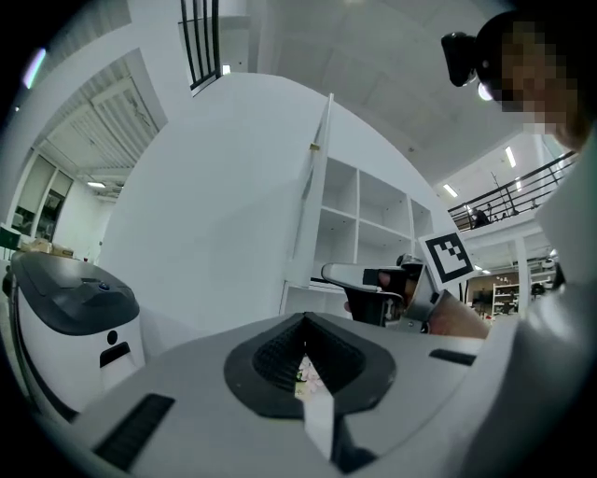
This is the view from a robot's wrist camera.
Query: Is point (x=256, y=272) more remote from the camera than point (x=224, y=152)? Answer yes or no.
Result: No.
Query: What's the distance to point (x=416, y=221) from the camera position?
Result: 0.921m.
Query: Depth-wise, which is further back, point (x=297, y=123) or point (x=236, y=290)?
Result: Point (x=297, y=123).
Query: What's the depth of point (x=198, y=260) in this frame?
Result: 0.632m.
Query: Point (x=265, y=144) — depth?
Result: 0.872m.
